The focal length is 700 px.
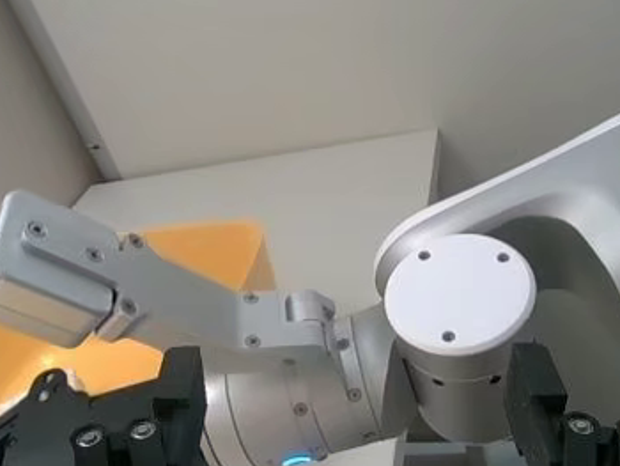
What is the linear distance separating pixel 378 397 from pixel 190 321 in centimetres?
8.0

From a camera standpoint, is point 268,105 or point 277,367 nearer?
point 277,367

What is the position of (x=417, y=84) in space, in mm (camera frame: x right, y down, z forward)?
(131, -180, 863)

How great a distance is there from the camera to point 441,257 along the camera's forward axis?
267mm

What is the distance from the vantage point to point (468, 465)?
4.240 ft

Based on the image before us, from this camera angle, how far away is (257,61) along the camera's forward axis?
878 mm

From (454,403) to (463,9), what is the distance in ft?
2.081

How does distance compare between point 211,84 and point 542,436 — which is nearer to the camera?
point 542,436

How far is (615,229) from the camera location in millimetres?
274

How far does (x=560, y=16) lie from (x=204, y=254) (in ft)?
1.686

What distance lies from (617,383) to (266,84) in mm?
736

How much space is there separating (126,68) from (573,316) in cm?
72.6

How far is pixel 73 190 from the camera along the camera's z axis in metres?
1.008

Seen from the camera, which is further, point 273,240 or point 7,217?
point 273,240

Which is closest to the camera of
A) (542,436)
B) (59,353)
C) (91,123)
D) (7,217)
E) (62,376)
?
(542,436)

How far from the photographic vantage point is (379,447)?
1.611 ft

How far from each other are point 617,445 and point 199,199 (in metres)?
0.786

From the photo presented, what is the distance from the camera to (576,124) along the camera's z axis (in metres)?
0.862

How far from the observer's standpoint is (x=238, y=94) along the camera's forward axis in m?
0.907

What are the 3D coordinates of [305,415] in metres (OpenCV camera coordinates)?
(-0.002, 0.072, 0.270)

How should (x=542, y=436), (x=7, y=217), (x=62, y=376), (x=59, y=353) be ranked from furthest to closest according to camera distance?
(x=59, y=353)
(x=62, y=376)
(x=7, y=217)
(x=542, y=436)

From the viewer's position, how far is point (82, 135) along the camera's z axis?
1.000 m

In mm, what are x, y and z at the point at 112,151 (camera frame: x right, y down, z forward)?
(-274, -112, 989)
